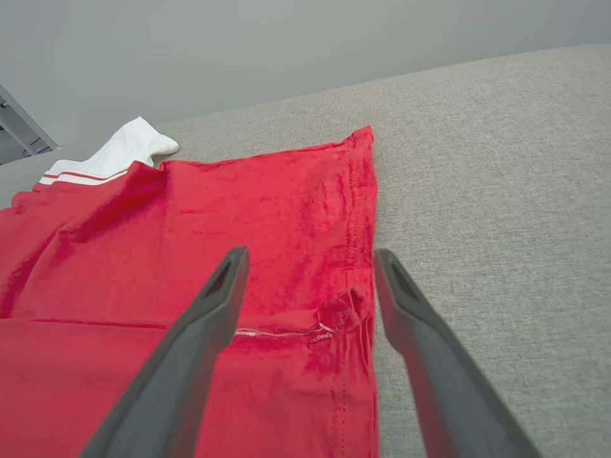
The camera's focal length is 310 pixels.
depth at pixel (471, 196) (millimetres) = 207
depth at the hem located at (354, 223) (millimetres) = 192
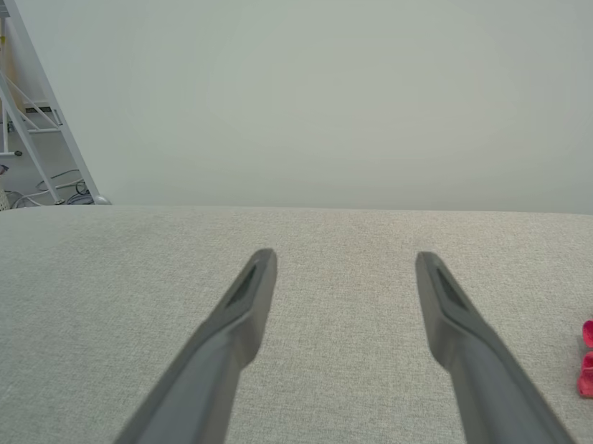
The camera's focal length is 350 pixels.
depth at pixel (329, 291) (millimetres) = 344
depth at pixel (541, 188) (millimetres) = 607
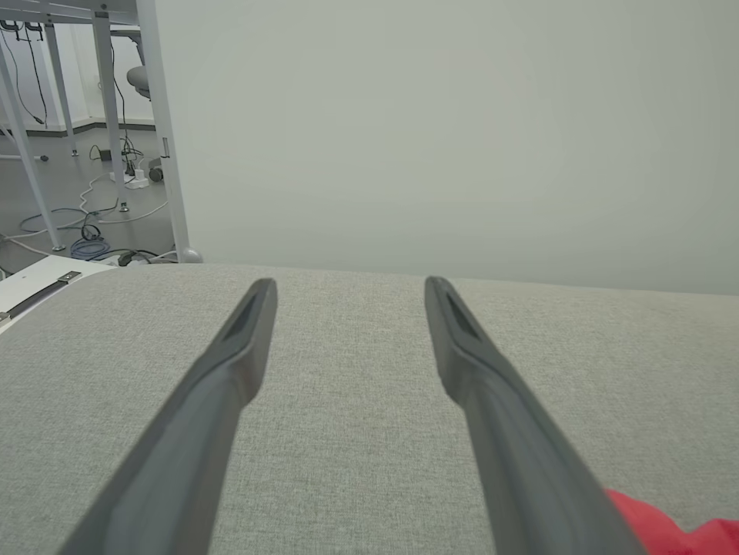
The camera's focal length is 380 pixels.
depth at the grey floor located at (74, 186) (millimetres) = 1640
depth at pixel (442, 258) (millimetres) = 712
